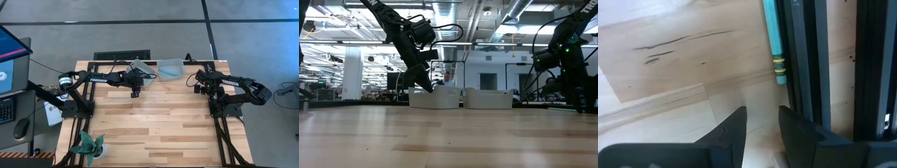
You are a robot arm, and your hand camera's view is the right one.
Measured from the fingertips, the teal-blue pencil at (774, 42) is 48 mm away.
